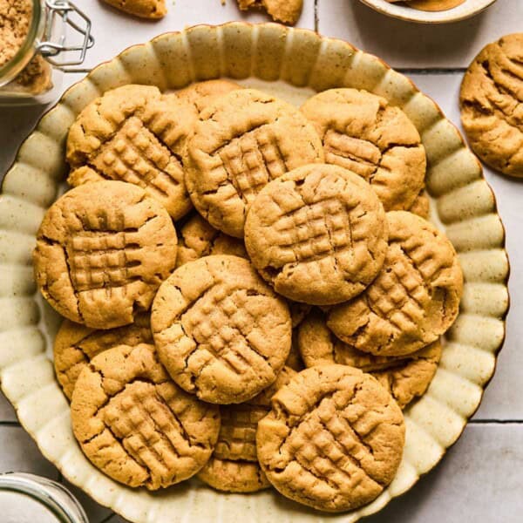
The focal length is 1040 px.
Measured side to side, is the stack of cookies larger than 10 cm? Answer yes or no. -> yes
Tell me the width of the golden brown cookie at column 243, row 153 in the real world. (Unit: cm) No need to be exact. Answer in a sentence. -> My estimate is 6 cm.
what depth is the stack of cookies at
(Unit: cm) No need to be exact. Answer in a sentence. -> That's 47 cm.
